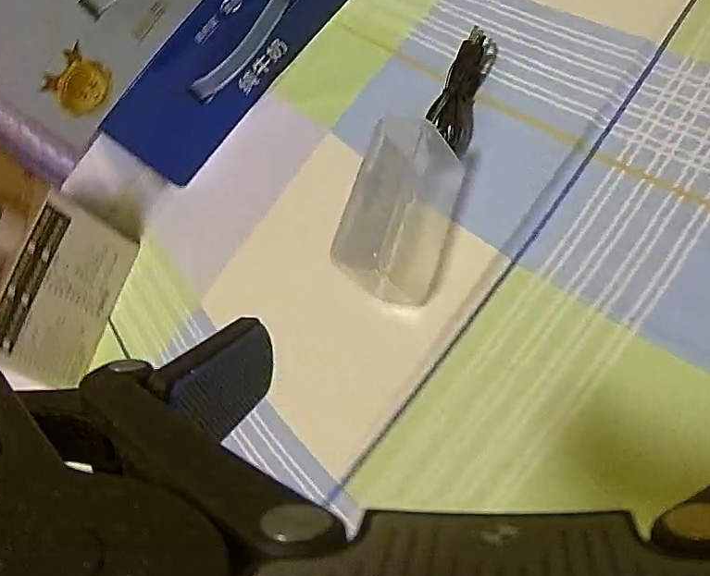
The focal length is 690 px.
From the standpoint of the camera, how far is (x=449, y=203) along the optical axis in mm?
375

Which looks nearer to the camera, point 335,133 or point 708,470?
point 708,470

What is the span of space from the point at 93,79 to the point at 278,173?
0.147 m

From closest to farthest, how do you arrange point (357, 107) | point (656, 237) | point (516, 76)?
point (656, 237), point (516, 76), point (357, 107)

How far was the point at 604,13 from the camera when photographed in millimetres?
363

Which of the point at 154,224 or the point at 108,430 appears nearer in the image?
the point at 108,430

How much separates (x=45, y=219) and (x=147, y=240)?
0.296ft

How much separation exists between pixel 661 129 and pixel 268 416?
26.6cm

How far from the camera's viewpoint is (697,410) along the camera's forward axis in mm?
259

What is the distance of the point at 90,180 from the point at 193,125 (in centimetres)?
18.2

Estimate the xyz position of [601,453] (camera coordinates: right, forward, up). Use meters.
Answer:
(0.101, 0.277, -0.074)

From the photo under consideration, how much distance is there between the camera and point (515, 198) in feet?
1.157

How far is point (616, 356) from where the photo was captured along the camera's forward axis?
0.290 m

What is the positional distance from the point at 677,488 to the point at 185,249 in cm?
36.6

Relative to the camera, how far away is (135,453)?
8.2cm

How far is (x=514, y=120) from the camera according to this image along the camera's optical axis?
0.373 meters

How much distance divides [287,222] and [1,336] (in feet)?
0.741

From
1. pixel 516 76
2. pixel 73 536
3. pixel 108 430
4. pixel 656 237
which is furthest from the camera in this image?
pixel 516 76

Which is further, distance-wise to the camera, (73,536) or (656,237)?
(656,237)

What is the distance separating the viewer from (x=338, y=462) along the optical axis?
13.93 inches

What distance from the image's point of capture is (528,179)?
0.352 m

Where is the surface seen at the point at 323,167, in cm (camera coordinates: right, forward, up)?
(-2.1, 44.7, 7.8)

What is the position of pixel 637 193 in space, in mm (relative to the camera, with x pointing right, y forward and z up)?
(137, 312, 44)
